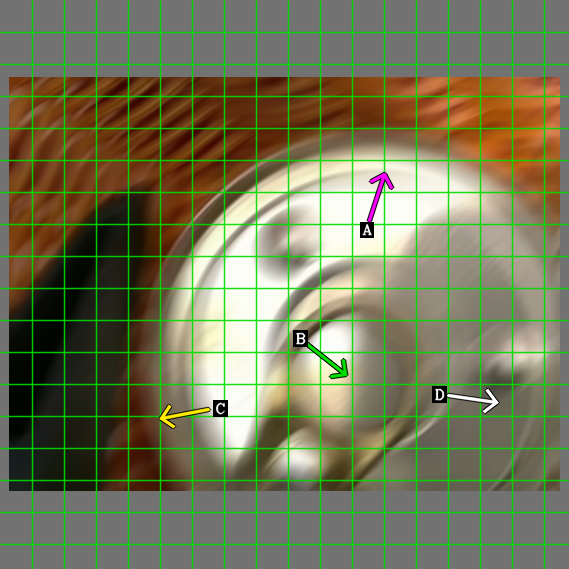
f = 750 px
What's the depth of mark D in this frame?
~11 centimeters.
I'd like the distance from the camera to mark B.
~11 centimeters.
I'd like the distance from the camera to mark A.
~11 centimeters.
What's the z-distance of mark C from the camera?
~12 centimeters.
